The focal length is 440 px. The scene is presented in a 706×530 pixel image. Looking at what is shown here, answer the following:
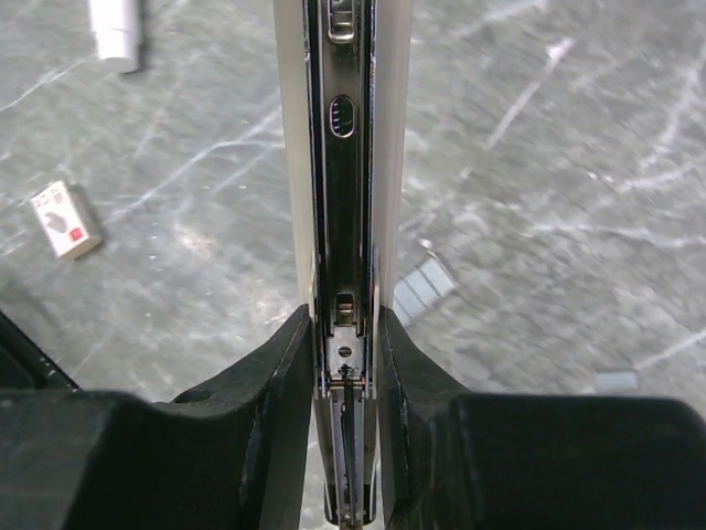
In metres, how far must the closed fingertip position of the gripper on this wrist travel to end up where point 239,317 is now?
0.195

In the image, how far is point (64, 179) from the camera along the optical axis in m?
0.349

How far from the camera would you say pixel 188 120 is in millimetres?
336

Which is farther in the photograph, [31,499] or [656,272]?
[656,272]

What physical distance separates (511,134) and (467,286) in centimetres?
11.1

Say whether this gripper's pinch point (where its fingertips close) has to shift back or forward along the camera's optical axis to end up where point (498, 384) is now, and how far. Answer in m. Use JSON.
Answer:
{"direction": "forward", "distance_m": 0.147}

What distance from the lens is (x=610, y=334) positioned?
0.288 m

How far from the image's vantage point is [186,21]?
34.0 cm

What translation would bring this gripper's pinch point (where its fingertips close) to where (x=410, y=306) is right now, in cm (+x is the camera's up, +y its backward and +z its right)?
(-1.2, -15.1, 4.0)

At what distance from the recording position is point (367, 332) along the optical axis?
0.132 m

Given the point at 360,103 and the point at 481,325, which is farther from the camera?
the point at 481,325

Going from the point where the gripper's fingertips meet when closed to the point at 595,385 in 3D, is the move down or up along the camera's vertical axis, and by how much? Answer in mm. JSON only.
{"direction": "down", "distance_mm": 64}

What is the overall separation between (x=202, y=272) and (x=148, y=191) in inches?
3.09

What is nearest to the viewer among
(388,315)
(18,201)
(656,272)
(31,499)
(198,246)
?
(31,499)

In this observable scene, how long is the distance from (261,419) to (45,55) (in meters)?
0.423

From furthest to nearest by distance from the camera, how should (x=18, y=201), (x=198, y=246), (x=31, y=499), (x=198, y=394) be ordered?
(x=18, y=201) → (x=198, y=246) → (x=198, y=394) → (x=31, y=499)

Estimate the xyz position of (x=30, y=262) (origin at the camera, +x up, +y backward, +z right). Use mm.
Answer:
(0, -350, -270)

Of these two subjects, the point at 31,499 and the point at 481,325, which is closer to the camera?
the point at 31,499

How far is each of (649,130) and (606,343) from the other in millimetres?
147

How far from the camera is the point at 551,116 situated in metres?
0.299

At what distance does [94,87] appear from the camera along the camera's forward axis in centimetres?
34.9

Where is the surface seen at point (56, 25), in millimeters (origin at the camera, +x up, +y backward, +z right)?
(196, -356, -252)

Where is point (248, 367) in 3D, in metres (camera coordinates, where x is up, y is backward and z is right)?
(-0.022, -0.091, -0.024)

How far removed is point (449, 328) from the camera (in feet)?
0.991

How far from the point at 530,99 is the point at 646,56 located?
0.082 metres

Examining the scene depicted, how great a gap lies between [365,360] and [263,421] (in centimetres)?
6.7

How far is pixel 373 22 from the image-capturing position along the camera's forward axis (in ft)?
0.307
